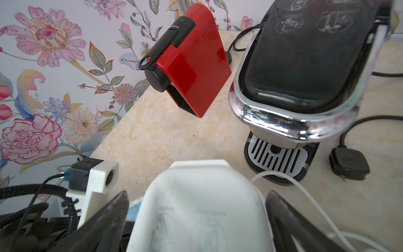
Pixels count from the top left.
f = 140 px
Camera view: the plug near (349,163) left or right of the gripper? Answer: Right
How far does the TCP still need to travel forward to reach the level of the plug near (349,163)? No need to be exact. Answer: 111 mm
